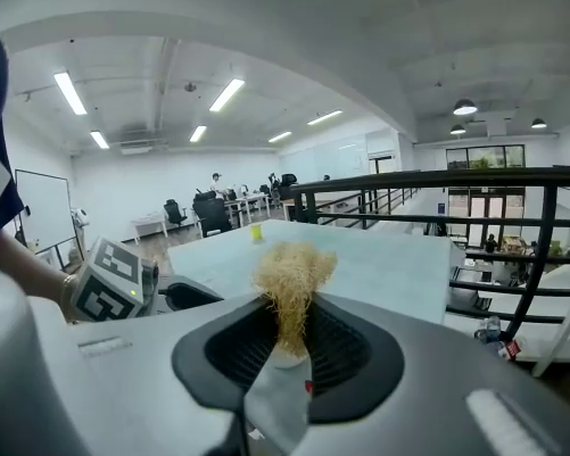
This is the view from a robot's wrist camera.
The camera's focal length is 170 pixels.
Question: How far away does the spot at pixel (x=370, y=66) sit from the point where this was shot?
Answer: The estimated depth of the spot at pixel (x=370, y=66) from the camera is 1.89 metres.

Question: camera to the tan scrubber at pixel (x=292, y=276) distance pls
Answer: In camera coordinates, the tan scrubber at pixel (x=292, y=276) has a depth of 0.10 metres.

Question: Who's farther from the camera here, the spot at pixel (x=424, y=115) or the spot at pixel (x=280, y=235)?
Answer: Ranking the spot at pixel (x=424, y=115) and the spot at pixel (x=280, y=235) by depth, the farther comes out as the spot at pixel (x=424, y=115).

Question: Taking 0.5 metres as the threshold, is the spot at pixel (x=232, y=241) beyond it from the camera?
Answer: yes

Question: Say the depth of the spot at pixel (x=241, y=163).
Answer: Looking through the camera, the spot at pixel (x=241, y=163) is about 6.02 metres away.

